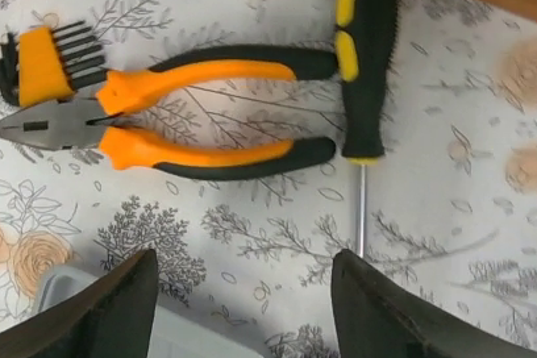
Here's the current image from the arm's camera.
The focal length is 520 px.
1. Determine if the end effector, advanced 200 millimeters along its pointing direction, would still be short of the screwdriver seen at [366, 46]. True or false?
false
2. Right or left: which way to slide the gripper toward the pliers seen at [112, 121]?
left
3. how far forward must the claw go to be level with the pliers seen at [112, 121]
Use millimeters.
103
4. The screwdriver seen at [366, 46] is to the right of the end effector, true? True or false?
true
